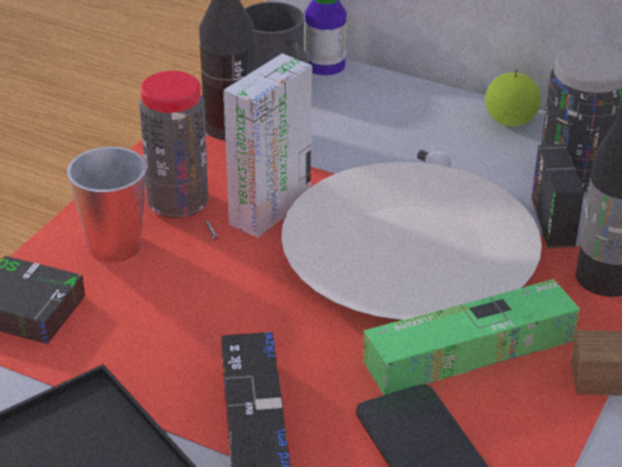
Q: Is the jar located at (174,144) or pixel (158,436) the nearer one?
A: Pixel (158,436).
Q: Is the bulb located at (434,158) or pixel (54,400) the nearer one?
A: Pixel (54,400).
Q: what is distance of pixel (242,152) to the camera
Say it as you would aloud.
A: One hundred thirty-one centimetres.
